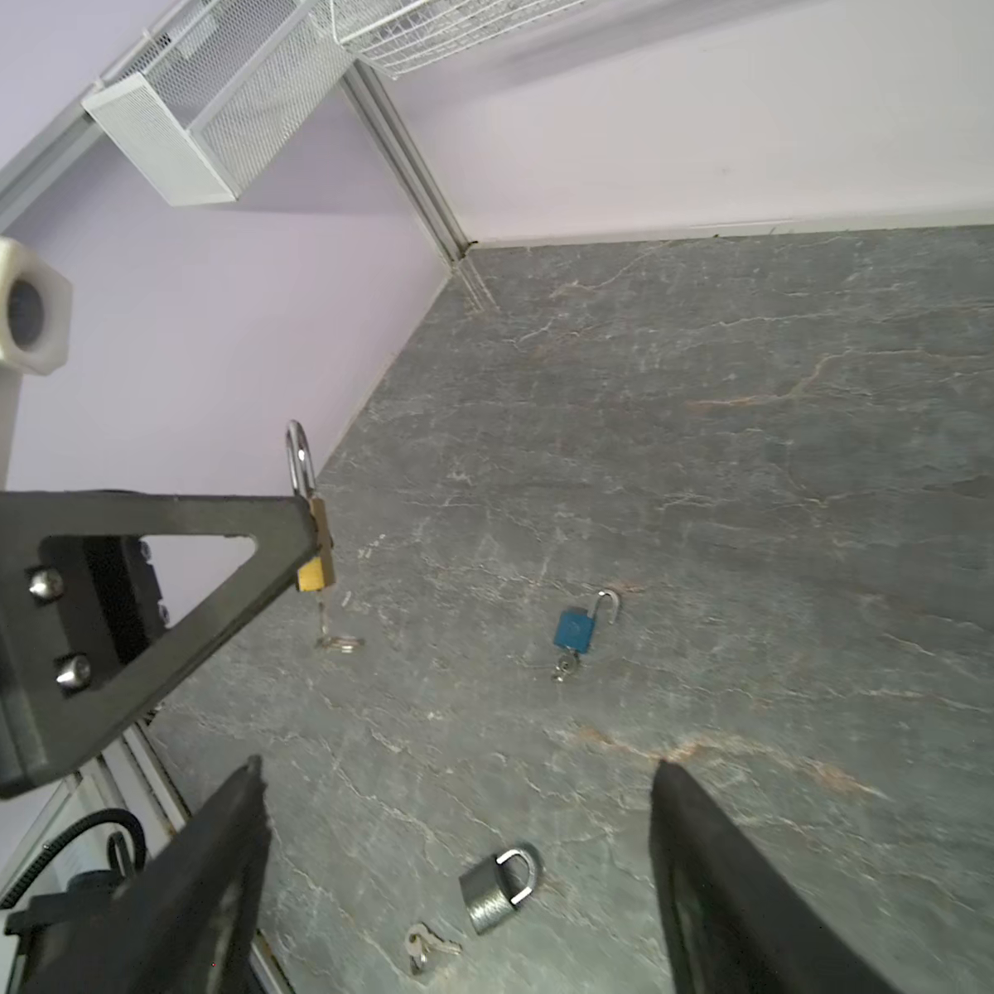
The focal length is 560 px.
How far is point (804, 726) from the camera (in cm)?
32.3
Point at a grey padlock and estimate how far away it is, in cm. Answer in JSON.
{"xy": [489, 892], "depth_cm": 35.1}
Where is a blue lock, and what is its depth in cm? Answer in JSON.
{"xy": [577, 623], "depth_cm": 41.6}
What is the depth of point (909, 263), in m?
0.440
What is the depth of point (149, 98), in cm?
42.9
